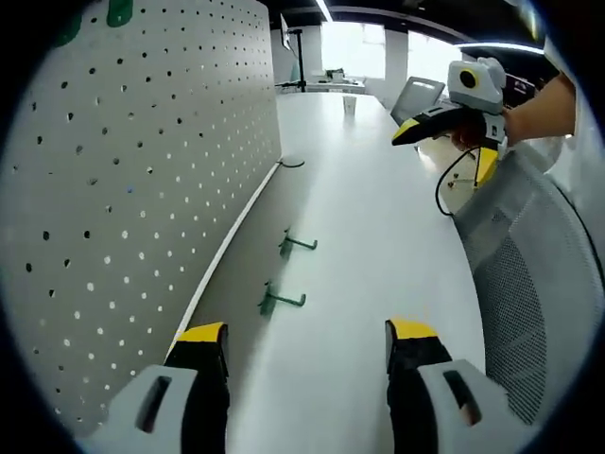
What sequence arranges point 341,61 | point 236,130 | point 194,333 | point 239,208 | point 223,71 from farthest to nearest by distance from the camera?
point 341,61
point 239,208
point 236,130
point 223,71
point 194,333

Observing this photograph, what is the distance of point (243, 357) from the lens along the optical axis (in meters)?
0.16

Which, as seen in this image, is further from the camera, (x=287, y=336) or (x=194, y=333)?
(x=287, y=336)

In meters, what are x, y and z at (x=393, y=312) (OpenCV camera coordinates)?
(0.096, 0.088, 0.189)

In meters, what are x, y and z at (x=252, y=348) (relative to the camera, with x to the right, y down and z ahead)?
(-0.052, 0.117, 0.170)

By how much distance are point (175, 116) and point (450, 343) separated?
36.3 centimetres

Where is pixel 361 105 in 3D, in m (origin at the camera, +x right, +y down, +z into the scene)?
(0.344, -0.762, 1.003)

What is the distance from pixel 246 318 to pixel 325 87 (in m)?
3.56

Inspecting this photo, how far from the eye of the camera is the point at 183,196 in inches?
6.83

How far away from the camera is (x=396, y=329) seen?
0.09 meters

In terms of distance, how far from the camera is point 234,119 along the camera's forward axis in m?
0.23

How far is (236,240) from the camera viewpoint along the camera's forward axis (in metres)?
0.28

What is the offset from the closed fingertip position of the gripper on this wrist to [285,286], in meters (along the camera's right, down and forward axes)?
(-0.019, 0.012, 0.097)

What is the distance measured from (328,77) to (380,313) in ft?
13.32

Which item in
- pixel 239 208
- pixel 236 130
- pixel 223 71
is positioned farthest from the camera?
pixel 239 208

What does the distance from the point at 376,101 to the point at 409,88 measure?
0.39m

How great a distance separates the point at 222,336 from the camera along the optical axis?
0.287 ft

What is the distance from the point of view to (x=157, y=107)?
0.361 ft

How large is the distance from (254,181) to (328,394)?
12.74 inches

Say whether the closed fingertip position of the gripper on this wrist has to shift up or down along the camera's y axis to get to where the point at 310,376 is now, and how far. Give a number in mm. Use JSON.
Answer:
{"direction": "down", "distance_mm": 84}

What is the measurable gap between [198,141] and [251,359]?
231 millimetres

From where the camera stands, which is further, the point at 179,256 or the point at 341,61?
the point at 341,61

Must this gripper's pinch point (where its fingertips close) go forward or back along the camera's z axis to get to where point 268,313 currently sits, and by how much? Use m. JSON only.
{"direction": "forward", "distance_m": 0.074}

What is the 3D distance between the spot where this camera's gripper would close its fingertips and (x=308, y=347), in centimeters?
7.8

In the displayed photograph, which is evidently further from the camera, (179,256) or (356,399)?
(179,256)

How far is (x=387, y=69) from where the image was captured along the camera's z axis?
3.63 m

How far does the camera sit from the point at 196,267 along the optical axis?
20.5cm
